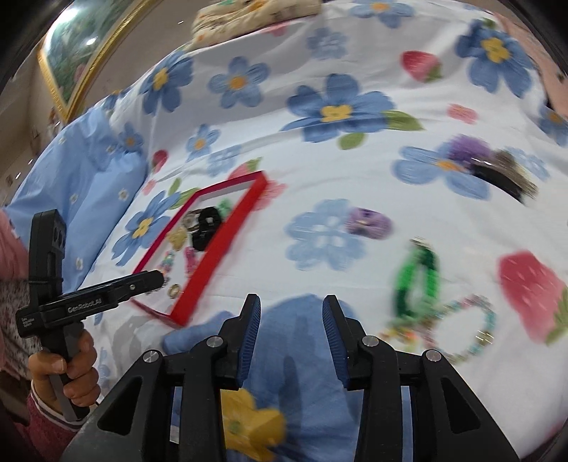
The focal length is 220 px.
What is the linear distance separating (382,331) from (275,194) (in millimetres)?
268

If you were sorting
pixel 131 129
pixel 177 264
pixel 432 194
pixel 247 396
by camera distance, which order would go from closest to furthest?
pixel 247 396 < pixel 432 194 < pixel 177 264 < pixel 131 129

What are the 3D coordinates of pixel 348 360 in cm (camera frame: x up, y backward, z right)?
(-4.3, -7.0, 2.2)

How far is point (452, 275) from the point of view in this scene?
157 millimetres

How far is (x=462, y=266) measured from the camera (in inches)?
6.16

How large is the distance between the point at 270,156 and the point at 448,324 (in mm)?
437

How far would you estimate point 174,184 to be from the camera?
59.9cm

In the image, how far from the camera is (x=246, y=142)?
1.663ft

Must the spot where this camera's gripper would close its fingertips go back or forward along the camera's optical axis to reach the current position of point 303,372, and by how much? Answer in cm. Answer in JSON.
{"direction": "forward", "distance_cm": 2.1}

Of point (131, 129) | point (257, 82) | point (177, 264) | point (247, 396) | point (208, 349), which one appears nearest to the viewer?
point (208, 349)

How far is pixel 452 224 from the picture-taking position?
0.186 metres

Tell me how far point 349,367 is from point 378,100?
1.820 ft

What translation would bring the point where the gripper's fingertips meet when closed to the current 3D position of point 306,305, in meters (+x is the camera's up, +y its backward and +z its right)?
(-0.016, -0.054, 0.015)

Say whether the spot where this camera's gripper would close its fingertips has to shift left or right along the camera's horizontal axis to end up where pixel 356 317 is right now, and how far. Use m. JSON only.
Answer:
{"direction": "right", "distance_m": 0.055}

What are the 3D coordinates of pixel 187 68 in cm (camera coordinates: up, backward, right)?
(53.8, -45.3, -30.9)

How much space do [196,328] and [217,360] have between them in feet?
0.482

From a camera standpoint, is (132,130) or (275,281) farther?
(132,130)

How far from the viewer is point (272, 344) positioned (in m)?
0.172

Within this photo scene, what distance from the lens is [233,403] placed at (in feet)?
0.479

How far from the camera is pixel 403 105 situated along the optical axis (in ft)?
1.240

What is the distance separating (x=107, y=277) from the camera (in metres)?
0.415

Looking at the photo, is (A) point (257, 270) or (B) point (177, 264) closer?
(A) point (257, 270)

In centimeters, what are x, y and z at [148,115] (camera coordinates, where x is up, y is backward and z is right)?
(47.3, -58.0, -51.6)

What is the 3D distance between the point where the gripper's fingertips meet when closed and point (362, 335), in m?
0.055

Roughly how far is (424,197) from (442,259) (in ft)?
0.292

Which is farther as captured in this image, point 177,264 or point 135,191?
point 135,191
